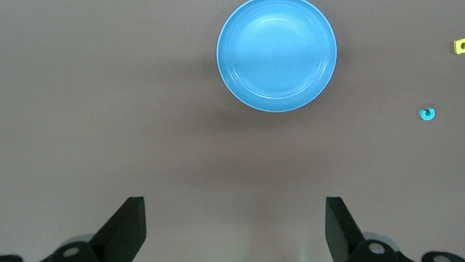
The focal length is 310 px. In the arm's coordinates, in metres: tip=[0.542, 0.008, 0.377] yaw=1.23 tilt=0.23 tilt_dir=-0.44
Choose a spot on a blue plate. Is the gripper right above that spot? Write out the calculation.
Blue plate: pixel (277, 50)
Going straight down, the gripper lands at: (253, 55)
Offset right in the image ≈ 0.039 m
Offset up in the image ≈ 0.009 m
Image right, in the arm's axes = (cos(yaw), sin(yaw)) = (cos(1.23), sin(1.23)) = (0.334, 0.942)
Image up, in the arm's axes = (-sin(yaw), cos(yaw)) = (-0.942, 0.334)
Move = offset right × image right + offset up × image up = 0.039 × (0.334, 0.942) + 0.009 × (-0.942, 0.334) = (0.005, 0.040) m
New position = tip + move = (0.542, 0.008) + (0.005, 0.040) = (0.547, 0.048) m
Length of the move = √(0.005² + 0.040²) = 0.040 m
Lined up (within 0.02 m)? 0.040 ≥ 0.02, so no
